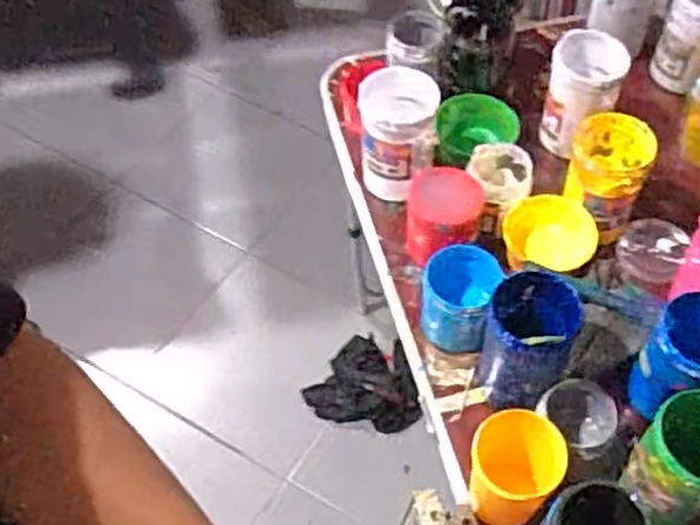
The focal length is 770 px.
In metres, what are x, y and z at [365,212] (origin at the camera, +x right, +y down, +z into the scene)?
(0.022, -0.066, 1.037)

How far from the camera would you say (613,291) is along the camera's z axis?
0.869 m

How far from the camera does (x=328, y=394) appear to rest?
1.567 metres

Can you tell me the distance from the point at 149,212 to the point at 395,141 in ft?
3.498

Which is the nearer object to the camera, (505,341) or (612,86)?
(505,341)

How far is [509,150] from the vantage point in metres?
0.951

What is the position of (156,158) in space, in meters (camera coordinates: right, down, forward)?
(-0.510, -0.276, 2.184)

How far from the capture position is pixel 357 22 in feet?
7.269

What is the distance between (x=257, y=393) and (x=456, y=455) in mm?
841

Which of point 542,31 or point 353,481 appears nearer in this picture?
point 542,31

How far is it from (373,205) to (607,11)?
45.1 cm

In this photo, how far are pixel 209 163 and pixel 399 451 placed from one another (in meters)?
1.008

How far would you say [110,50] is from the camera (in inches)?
84.95

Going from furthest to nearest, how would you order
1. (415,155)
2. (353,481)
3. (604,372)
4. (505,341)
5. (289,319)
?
(289,319), (353,481), (415,155), (604,372), (505,341)

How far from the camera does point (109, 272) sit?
5.942 feet

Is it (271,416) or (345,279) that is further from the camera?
(345,279)

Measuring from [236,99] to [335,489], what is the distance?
1.096 metres

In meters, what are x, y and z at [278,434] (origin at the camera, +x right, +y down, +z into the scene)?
(-0.142, 0.350, 1.592)

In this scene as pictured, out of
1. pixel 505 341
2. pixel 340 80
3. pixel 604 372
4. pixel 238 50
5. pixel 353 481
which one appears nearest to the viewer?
pixel 505 341

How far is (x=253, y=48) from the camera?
7.063 feet

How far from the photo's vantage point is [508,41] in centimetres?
104.3

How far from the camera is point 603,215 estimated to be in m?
0.932

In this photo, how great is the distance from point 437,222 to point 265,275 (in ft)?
2.955
